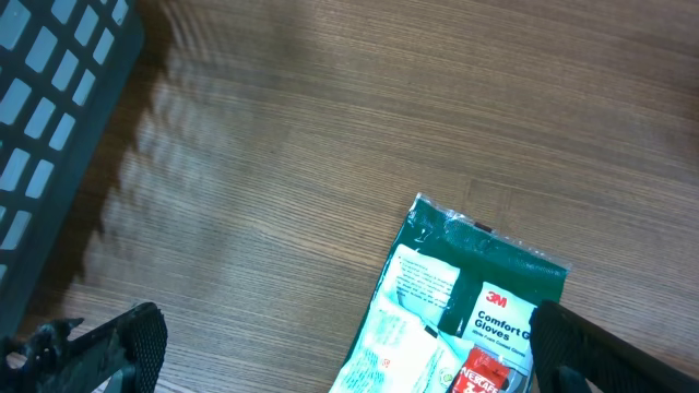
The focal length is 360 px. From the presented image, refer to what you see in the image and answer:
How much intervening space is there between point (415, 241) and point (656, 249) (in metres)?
0.210

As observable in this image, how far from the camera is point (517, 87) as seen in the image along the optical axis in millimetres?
331

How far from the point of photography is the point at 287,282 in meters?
0.281

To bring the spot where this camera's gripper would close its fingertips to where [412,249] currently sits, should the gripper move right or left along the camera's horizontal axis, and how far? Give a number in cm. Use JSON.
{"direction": "right", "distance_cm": 4.9}

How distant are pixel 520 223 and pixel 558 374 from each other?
240mm

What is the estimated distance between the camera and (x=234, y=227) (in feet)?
0.952

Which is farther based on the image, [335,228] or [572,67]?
[572,67]

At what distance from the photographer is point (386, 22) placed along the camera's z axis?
344 millimetres

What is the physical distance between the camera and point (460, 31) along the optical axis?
344 mm

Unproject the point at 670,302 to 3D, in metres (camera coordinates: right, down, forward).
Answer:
(0.262, 0.087, 0.289)

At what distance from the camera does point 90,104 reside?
271 mm

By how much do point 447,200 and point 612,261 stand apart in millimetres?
147

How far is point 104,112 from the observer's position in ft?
0.964

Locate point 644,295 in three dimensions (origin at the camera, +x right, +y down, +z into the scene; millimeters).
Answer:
(242, 81, 289)

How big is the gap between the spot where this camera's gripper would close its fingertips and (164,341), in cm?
5.1

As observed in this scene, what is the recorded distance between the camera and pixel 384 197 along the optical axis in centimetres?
30.1

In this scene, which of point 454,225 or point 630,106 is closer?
point 454,225

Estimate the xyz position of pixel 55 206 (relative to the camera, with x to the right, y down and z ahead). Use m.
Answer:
(-0.225, 0.007, 0.266)

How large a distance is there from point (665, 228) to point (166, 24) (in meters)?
0.488

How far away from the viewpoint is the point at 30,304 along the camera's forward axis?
0.269 m

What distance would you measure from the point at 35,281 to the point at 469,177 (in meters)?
0.357

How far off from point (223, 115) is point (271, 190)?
0.083m

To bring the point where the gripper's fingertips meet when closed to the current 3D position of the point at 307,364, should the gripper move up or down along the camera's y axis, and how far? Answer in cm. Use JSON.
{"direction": "down", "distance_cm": 9.2}

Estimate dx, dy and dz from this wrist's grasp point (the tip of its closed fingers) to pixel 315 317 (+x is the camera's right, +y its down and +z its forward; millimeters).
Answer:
(-27, 59, 181)

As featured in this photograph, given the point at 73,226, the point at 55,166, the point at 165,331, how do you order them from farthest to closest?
the point at 73,226 → the point at 55,166 → the point at 165,331

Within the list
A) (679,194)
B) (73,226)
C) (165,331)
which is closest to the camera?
(165,331)

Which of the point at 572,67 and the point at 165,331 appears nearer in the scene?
the point at 165,331
